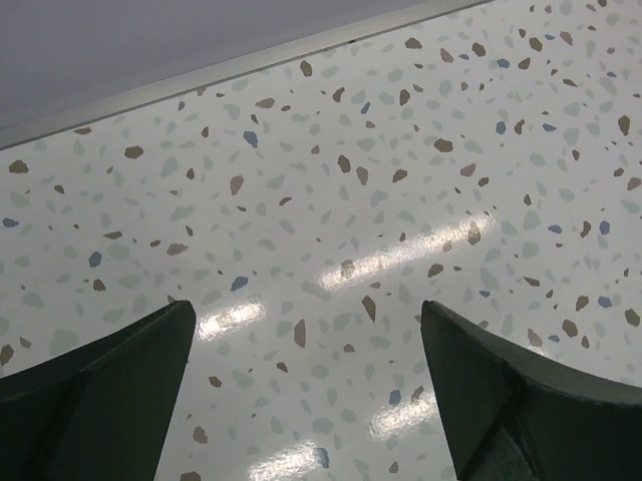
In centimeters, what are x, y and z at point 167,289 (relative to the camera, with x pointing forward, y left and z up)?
(38.7, 15.9, -4.5)

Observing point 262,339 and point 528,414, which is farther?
point 262,339

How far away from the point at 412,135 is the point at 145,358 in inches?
15.12

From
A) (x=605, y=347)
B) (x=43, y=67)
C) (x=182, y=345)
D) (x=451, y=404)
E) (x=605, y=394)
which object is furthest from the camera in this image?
(x=605, y=347)

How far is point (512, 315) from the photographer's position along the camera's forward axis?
403mm

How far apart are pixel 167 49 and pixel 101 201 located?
16.9cm

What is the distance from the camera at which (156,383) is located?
0.114 m

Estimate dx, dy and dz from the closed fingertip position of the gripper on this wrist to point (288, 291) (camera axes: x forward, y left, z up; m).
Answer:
(0.245, 0.031, -0.023)

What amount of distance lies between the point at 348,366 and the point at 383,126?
0.843 feet

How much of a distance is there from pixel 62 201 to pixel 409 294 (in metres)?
0.367

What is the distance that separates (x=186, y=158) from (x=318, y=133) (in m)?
0.143

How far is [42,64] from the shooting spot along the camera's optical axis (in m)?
0.359

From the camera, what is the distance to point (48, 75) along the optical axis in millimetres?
375

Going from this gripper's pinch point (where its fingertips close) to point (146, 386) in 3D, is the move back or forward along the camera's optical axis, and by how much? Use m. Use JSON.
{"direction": "back", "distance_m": 0.041}

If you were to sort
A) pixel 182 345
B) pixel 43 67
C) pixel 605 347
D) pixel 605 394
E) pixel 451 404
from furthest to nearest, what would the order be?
pixel 605 347 → pixel 43 67 → pixel 182 345 → pixel 451 404 → pixel 605 394

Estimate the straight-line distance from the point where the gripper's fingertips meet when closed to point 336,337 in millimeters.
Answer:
251

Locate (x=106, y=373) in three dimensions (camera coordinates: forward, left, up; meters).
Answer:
(0.088, 0.050, -0.029)

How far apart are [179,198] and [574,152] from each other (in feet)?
1.436

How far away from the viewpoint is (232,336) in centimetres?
38.3

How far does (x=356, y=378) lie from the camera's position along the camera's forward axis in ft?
1.257

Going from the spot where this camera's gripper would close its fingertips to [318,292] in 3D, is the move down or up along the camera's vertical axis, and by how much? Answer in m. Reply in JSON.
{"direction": "down", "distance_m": 0.024}

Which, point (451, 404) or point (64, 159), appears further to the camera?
point (64, 159)

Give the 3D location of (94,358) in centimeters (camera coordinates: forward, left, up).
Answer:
(8.8, 5.3, -2.6)

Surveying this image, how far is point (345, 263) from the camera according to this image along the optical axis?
1.318 ft

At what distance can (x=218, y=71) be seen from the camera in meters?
0.431

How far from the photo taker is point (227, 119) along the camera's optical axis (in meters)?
0.421

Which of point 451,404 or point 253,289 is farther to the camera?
point 253,289
